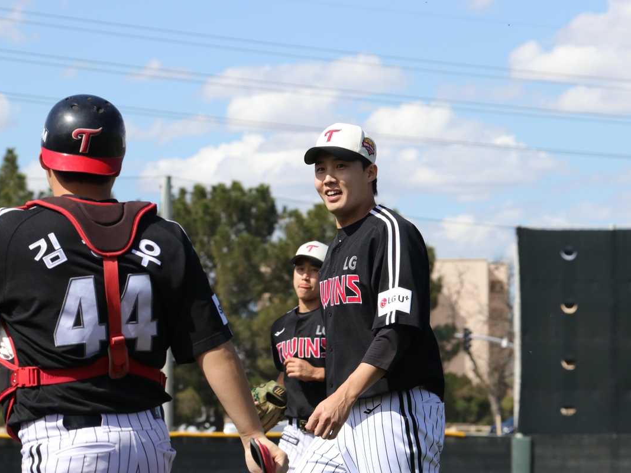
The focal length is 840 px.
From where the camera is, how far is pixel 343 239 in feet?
14.4

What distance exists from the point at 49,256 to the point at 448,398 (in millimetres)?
39325

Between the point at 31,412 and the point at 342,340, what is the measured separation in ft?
5.88

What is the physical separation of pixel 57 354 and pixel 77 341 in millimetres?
80

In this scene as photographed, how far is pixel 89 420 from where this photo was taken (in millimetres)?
2616

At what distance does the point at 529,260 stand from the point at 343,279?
673 cm

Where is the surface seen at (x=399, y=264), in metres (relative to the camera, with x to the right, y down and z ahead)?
(0.39, 0.13, 3.88)

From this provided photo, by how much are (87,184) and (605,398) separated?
870cm

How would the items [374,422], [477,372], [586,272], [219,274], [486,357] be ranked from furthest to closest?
[486,357] → [477,372] → [219,274] → [586,272] → [374,422]

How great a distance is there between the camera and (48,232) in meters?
2.64

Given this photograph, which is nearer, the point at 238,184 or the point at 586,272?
the point at 586,272

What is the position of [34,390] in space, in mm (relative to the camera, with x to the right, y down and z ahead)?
(-888, 487, 2650)

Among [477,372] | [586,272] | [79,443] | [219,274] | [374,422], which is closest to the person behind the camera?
[79,443]

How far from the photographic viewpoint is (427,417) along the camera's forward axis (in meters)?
3.98

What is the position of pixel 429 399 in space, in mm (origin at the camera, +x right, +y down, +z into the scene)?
(544, 783, 4027)

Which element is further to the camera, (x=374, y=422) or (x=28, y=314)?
(x=374, y=422)

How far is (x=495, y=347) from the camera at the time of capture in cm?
5924

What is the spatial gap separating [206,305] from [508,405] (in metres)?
56.6

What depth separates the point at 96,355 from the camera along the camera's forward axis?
2.62m

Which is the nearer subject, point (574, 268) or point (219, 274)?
point (574, 268)

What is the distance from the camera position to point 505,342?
3759 centimetres

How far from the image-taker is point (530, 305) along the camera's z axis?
10.3 m

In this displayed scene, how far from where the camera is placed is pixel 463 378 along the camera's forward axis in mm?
51937
